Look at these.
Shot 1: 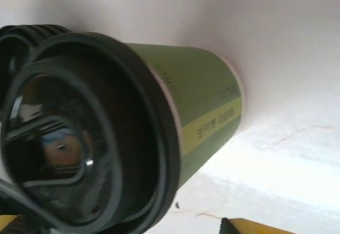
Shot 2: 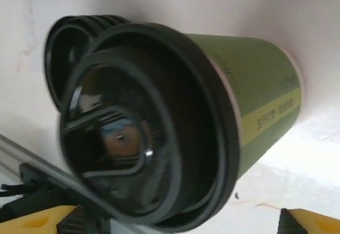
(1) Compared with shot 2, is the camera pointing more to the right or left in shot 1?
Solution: right
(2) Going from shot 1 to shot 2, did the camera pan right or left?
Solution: left
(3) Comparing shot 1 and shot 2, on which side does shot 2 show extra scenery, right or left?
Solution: left
